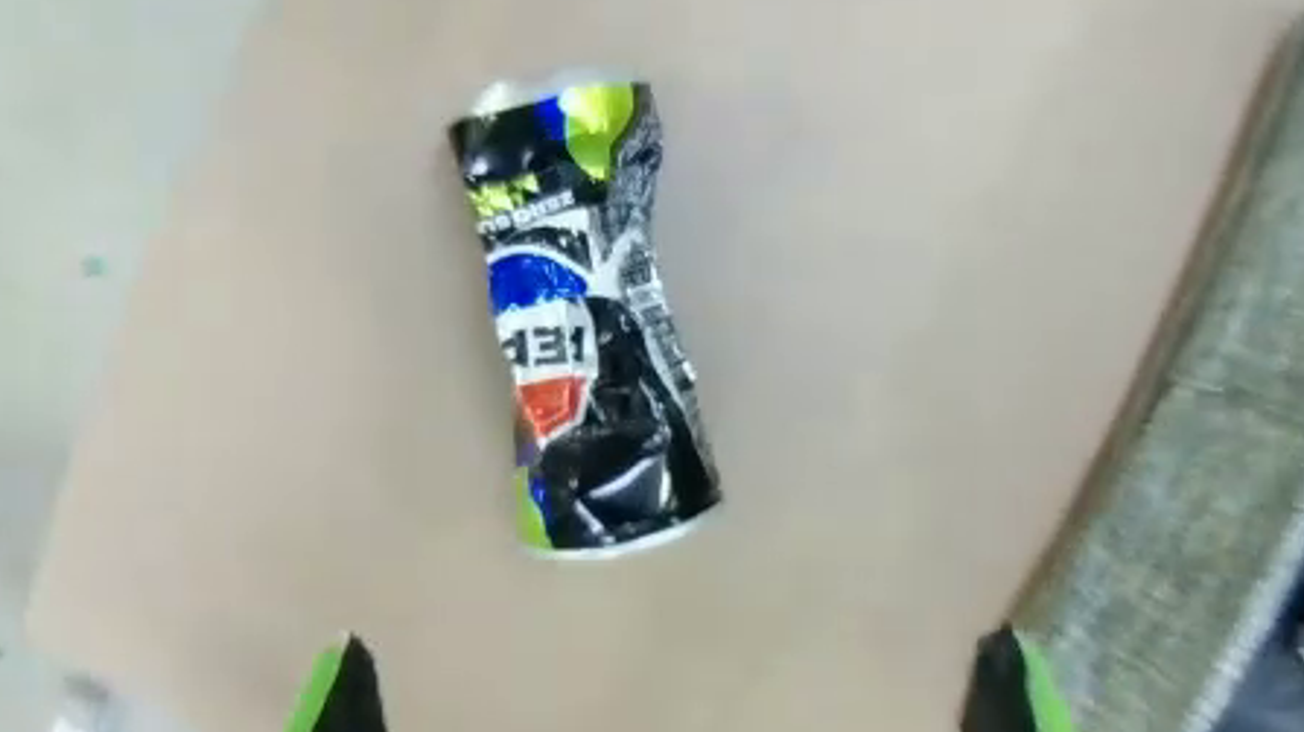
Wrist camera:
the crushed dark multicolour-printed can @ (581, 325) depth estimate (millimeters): 241
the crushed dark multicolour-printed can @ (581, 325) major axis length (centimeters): 10.7
